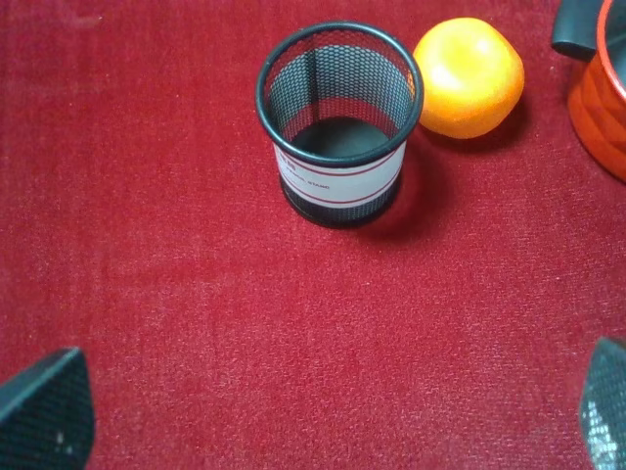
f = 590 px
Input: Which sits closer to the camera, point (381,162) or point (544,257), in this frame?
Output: Point (381,162)
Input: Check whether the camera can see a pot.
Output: Yes
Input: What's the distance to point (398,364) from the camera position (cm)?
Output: 36.0 centimetres
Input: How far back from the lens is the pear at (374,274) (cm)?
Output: The camera can't see the pear from here.
